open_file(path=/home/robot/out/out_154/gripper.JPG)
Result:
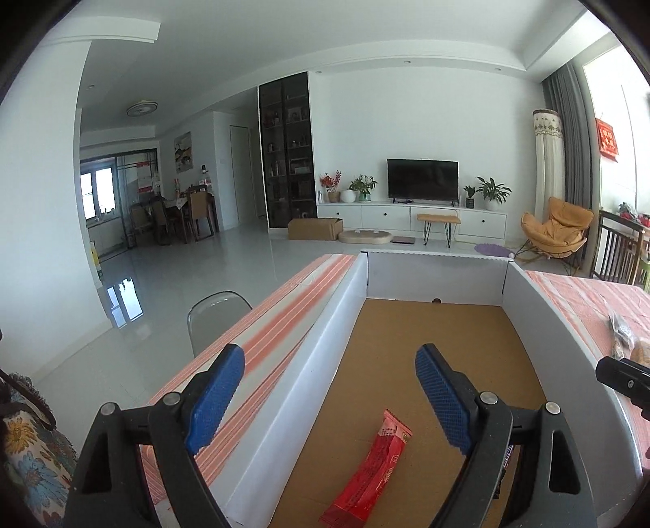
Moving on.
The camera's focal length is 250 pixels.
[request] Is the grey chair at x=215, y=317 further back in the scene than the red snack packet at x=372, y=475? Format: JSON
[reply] {"result": true}
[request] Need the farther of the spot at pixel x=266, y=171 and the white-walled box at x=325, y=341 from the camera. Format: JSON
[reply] {"result": "spot at pixel x=266, y=171"}
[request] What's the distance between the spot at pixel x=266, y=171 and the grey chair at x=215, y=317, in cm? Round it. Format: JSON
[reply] {"result_cm": 305}
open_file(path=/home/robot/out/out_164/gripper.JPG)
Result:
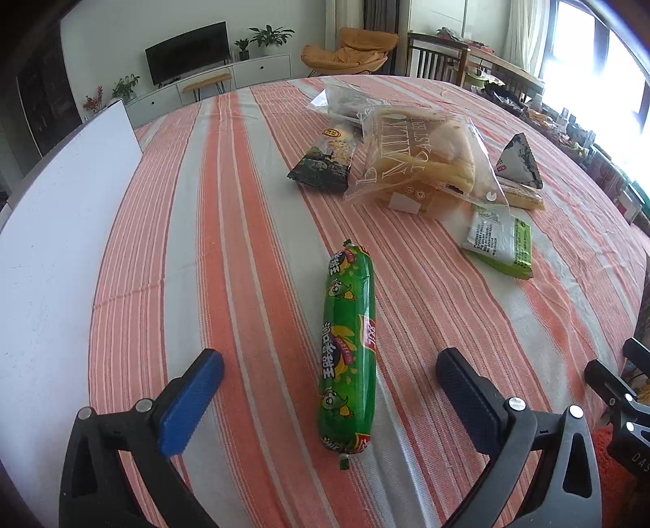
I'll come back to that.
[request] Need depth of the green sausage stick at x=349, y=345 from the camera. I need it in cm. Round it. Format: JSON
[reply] {"result_cm": 9}
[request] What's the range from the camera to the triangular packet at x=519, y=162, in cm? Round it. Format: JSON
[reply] {"result_cm": 17}
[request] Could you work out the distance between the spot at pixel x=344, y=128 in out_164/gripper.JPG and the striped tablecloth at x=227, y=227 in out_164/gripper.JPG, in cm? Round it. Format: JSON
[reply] {"result_cm": 15}
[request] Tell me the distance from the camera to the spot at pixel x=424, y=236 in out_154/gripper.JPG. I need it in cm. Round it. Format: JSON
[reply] {"result_cm": 265}
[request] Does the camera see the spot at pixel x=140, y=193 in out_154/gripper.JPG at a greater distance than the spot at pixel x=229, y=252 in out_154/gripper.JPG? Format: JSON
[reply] {"result": true}
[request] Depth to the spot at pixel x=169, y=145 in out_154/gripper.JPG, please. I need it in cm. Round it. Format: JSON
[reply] {"result_cm": 380}
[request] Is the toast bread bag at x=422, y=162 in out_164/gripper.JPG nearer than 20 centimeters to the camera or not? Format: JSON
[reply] {"result": true}
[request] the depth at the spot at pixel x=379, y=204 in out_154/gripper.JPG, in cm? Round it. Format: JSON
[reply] {"result_cm": 281}
